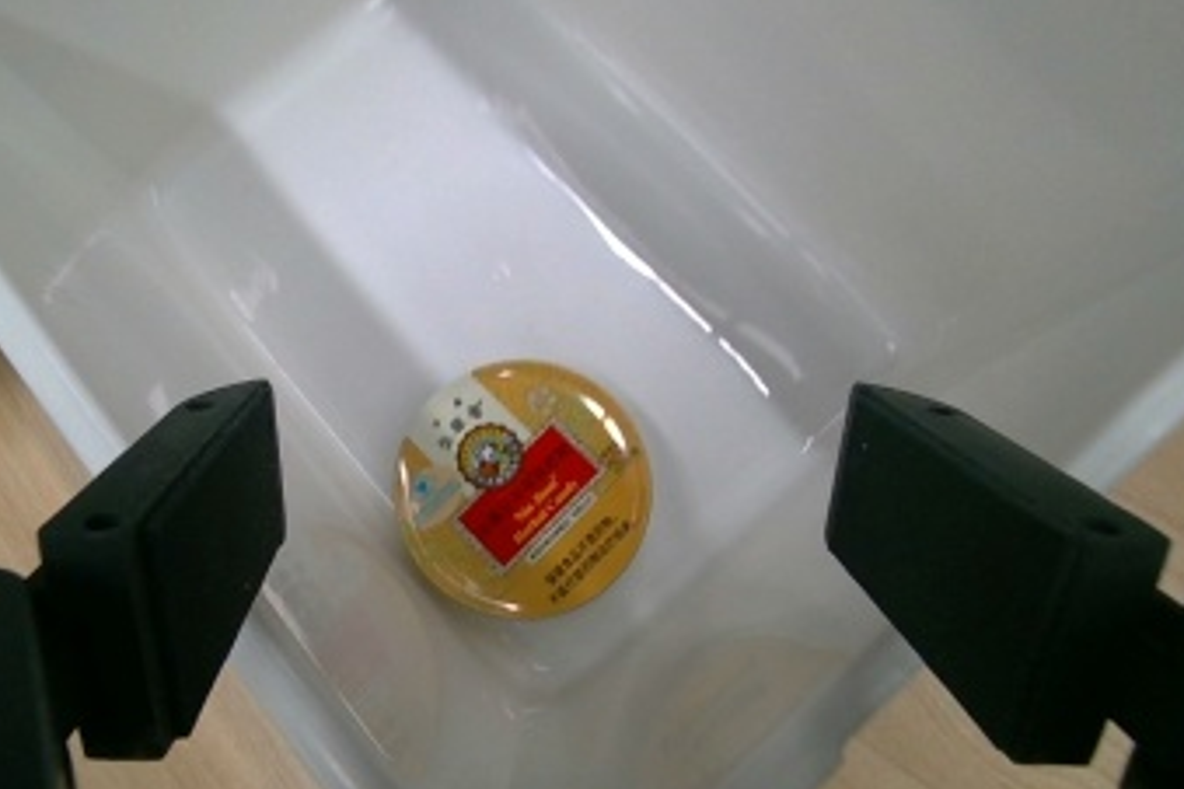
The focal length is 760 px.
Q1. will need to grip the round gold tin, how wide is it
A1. 2.8 in

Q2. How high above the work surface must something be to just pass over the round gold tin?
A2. 0.9 in

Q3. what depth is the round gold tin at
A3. 8.3 in

